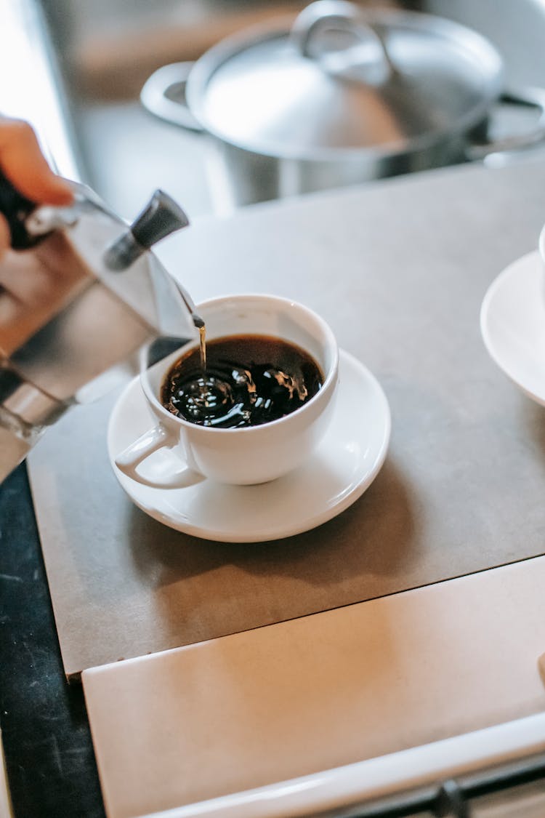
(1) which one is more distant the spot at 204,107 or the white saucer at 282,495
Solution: the spot at 204,107
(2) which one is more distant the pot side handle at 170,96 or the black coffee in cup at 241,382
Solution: the pot side handle
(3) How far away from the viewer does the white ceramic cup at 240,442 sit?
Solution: 574 mm
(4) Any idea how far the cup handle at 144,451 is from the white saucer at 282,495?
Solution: 74 mm
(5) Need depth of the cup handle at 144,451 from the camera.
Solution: 588 mm
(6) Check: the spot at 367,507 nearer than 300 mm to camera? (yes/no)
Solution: no
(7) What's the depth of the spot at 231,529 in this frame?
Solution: 595 mm
